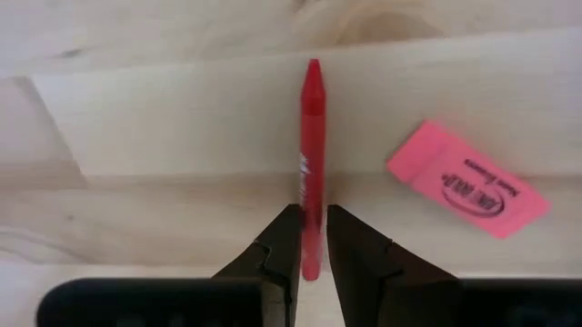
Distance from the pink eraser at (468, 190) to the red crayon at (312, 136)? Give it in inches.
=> 2.1
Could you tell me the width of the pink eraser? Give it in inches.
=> 0.8
